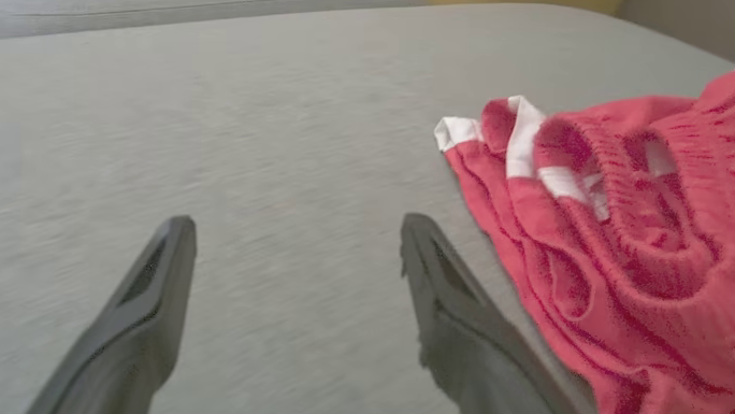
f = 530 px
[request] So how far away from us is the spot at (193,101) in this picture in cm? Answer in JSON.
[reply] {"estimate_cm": 24.4}
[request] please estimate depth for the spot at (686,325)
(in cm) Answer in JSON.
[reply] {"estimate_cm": 15.9}
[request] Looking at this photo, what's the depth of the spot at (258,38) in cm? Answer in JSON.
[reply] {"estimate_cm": 33.1}
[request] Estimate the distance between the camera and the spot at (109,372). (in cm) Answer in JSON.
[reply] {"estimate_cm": 6.7}
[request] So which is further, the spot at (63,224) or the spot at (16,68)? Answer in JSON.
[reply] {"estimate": "spot at (16,68)"}
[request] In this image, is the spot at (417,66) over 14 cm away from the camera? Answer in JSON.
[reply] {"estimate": true}
